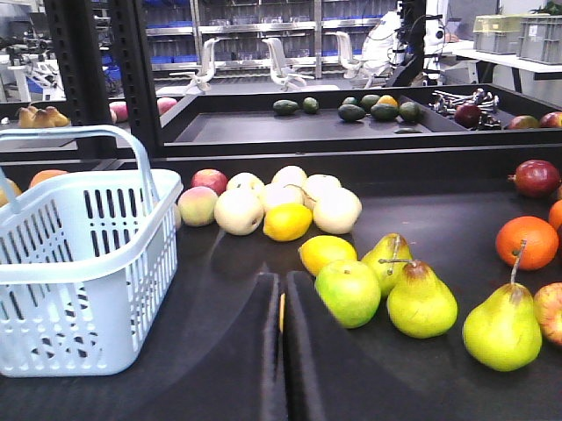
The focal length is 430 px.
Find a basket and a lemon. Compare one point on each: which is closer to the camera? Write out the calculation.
Basket: pixel (111, 272), depth ≈ 40.1 cm
Lemon: pixel (287, 221), depth ≈ 71.1 cm
Compare the depths: 40.1 < 71.1
Closer to the camera: basket
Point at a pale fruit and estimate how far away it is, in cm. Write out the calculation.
Pixel: (239, 210)
Edge pixels: (223, 192), (254, 230)
Apparent span = √((254 - 223)² + (230 - 192)²) = 49 px
Physical span ≈ 8.4 cm
Depth = focal length · physical span / apparent span = 430 · 8.4 / 49 = 73.7 cm
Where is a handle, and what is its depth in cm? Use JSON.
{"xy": [102, 129], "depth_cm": 47.0}
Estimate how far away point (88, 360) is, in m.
0.45
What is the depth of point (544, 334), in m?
0.47
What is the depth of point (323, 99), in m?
1.71
